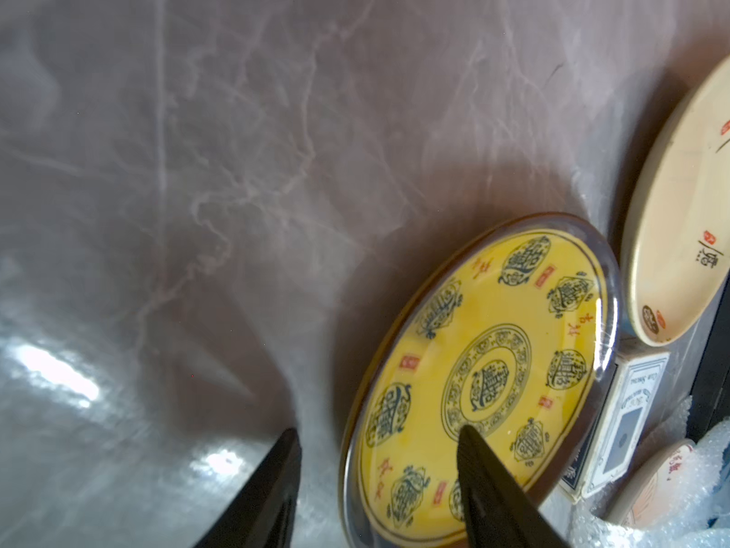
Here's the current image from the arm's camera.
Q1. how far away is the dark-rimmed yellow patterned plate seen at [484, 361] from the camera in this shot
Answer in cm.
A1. 13.1

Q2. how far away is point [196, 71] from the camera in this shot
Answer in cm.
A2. 6.7

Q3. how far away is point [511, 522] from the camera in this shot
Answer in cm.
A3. 6.3

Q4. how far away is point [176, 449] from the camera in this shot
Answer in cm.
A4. 8.6

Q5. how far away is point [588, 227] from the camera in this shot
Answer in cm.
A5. 11.8

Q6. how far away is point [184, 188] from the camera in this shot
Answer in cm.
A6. 7.1

